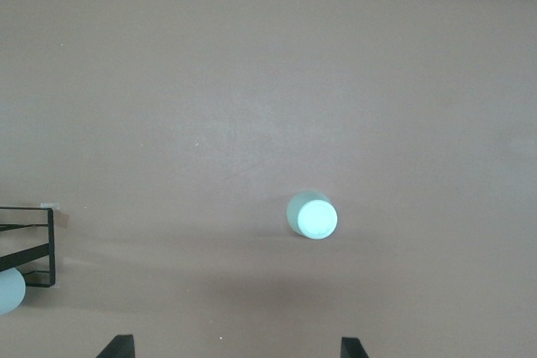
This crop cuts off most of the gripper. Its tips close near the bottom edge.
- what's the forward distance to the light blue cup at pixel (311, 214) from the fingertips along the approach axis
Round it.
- 33 centimetres
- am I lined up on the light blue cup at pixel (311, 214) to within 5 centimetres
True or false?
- false
